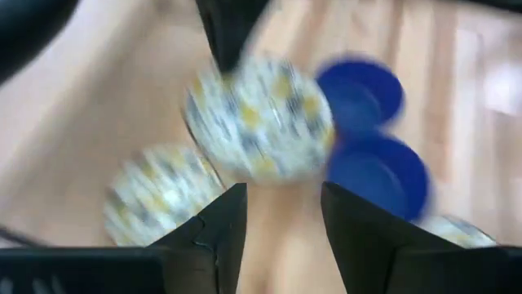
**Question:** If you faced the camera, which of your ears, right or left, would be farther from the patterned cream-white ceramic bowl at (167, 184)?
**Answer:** left

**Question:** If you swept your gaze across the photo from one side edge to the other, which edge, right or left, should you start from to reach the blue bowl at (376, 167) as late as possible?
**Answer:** left

